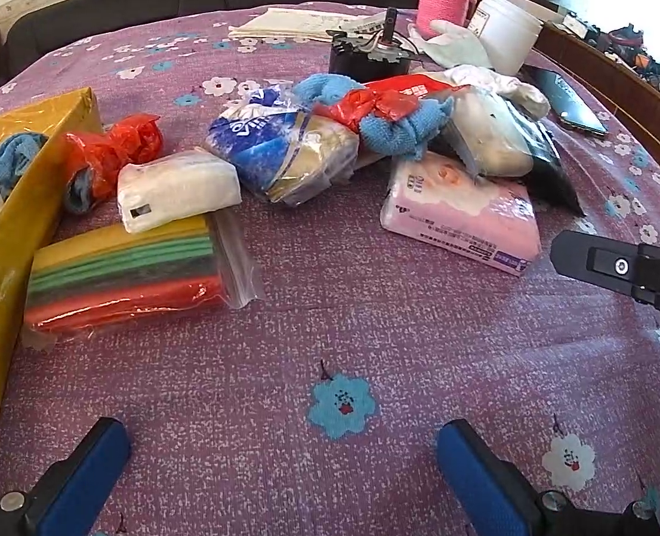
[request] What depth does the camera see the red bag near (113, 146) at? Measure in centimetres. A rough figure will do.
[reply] 15 cm
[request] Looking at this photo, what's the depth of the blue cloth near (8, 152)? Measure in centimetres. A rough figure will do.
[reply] 14 cm
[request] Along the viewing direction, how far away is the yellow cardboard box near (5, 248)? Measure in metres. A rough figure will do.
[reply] 0.11 m
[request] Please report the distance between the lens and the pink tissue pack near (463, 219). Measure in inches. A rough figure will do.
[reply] 6 in
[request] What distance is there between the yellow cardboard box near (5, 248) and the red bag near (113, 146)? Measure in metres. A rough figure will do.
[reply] 0.07 m
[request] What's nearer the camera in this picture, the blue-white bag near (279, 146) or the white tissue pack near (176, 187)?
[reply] The white tissue pack
